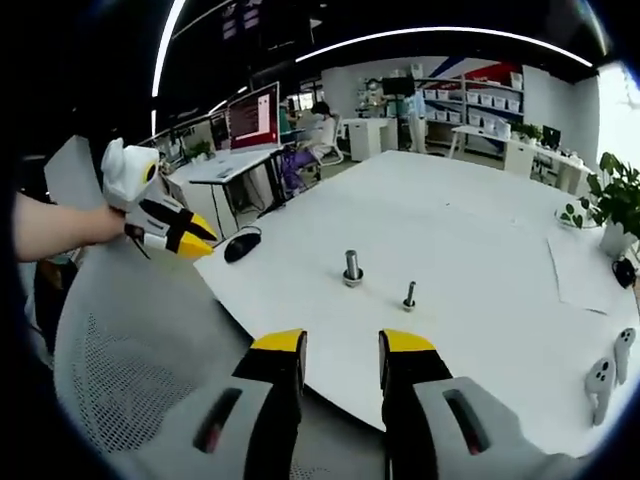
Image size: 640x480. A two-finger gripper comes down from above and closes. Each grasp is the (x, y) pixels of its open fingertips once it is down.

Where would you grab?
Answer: [[337, 265], [367, 267]]

